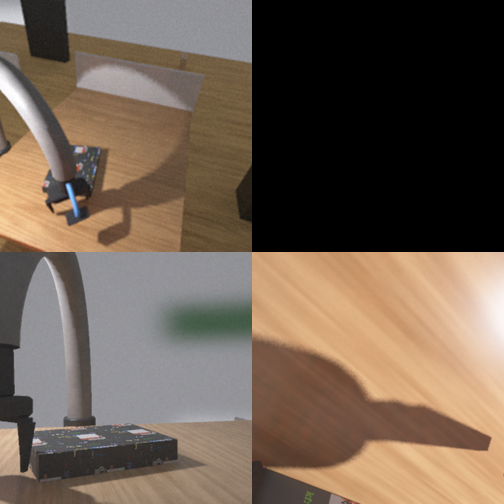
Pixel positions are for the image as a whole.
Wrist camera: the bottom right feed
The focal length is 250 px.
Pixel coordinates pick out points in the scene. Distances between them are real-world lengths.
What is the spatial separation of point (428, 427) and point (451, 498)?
5.6 cm

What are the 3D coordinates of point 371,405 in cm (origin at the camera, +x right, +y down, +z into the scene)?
(-0.3, 1.2, 11.1)

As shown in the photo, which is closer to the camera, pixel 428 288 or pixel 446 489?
pixel 428 288

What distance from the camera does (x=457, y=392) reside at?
0.348 ft

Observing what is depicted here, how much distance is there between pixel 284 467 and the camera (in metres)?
0.133

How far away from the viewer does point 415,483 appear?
0.447 ft

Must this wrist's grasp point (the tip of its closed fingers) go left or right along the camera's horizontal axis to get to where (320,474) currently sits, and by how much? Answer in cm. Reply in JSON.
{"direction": "left", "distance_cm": 3.4}

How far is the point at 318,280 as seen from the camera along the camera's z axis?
8.6 centimetres

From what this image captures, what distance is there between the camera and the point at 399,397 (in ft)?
0.356

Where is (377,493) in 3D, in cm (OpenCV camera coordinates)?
(0.0, 6.6, 14.1)

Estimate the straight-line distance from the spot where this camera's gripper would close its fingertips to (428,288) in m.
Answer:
0.077

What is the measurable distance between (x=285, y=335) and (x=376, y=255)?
45 mm

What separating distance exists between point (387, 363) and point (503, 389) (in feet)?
0.168

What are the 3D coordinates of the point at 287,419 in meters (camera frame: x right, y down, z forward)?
(-0.042, 0.019, 0.117)

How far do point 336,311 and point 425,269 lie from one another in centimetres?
3.4

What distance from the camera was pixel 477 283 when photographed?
84mm

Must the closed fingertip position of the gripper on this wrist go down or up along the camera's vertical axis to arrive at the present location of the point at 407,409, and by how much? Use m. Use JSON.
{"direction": "up", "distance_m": 0.026}

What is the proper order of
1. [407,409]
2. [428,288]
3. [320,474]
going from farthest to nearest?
[320,474], [407,409], [428,288]

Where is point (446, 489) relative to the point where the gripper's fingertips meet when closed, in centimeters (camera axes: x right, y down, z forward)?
(3.5, 2.2, 2.6)

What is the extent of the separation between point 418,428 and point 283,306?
7.8 cm

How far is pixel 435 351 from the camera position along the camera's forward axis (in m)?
0.097

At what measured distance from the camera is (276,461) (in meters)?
0.131

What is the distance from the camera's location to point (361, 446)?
124 mm

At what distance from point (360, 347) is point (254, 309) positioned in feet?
0.135

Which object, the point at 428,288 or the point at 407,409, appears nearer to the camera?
the point at 428,288

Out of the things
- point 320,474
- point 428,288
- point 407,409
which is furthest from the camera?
point 320,474
